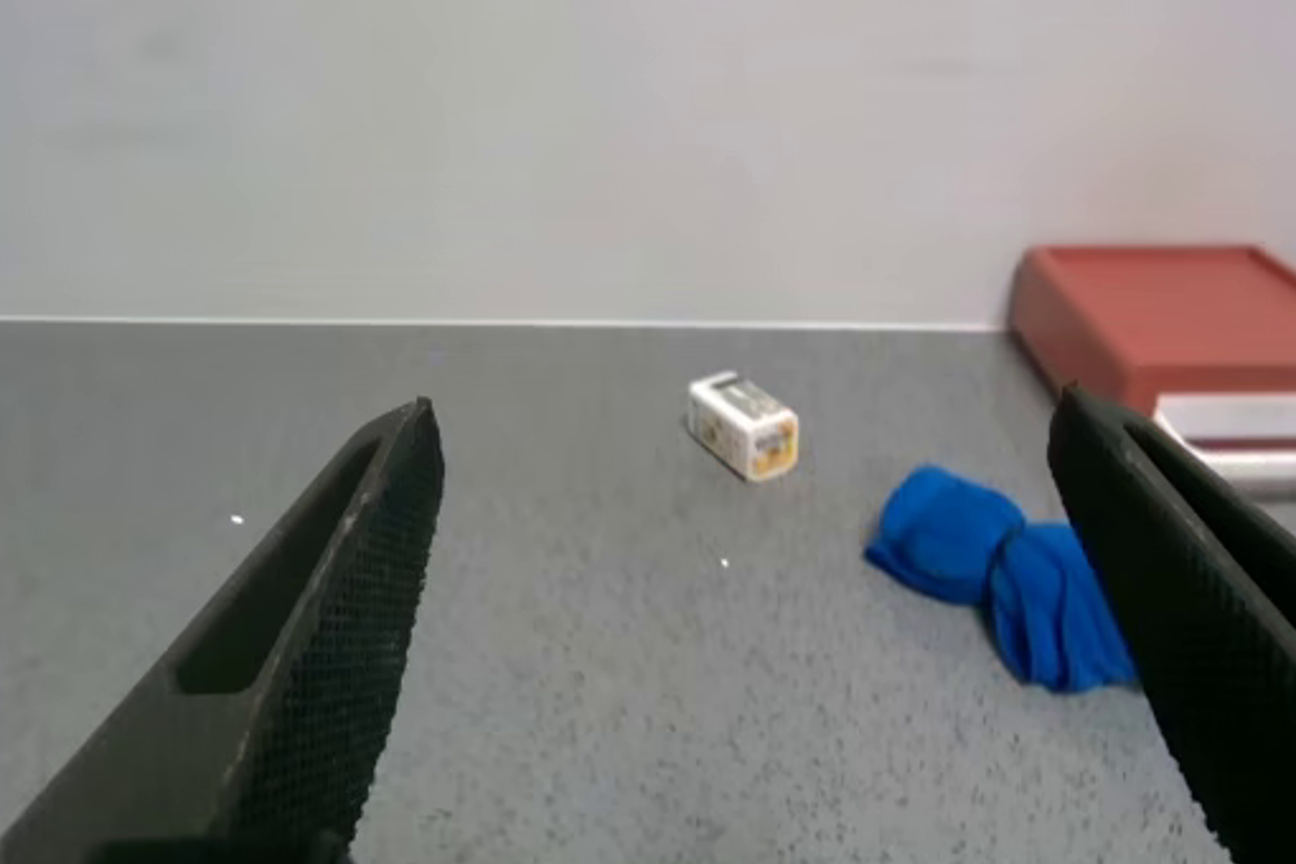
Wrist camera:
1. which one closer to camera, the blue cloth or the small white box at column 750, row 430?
The blue cloth
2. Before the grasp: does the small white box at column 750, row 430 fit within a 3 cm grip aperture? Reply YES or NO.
NO
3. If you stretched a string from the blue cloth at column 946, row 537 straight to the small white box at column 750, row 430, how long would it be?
About 14.4 cm
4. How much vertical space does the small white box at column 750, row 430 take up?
About 4.5 cm
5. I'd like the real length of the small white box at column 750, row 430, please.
About 8.7 cm
